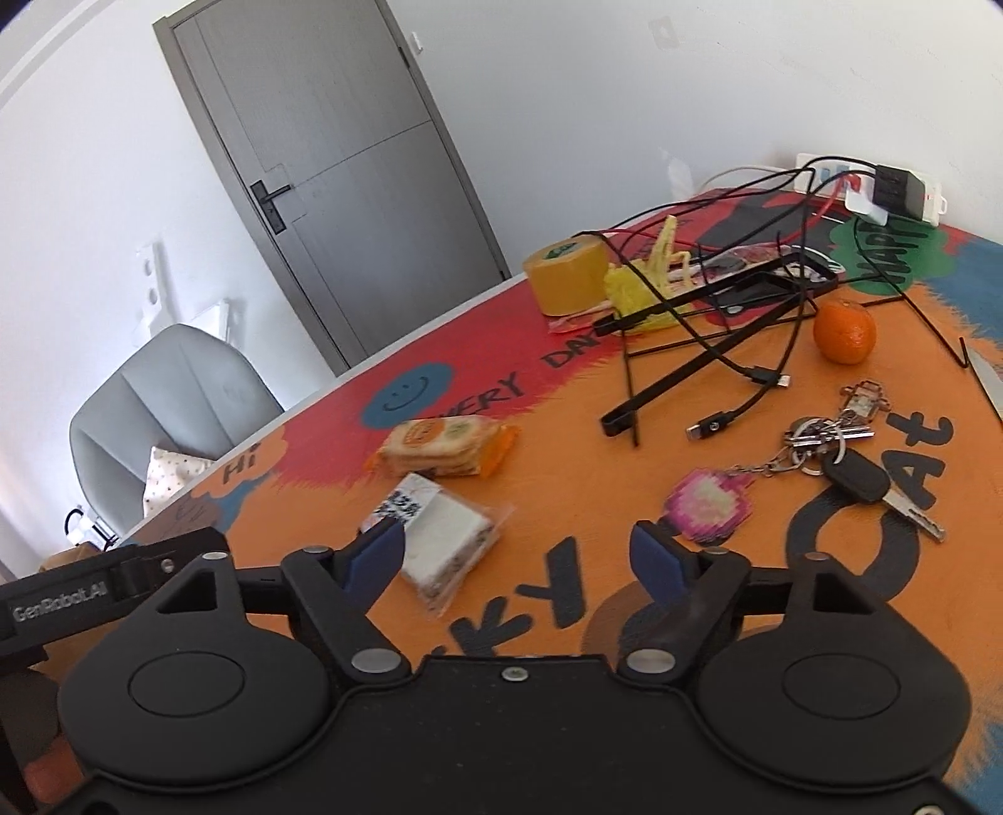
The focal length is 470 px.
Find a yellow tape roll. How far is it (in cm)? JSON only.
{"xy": [565, 273], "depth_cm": 39.4}
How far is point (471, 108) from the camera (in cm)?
131.1
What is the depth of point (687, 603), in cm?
7.1
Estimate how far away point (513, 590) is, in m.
0.218
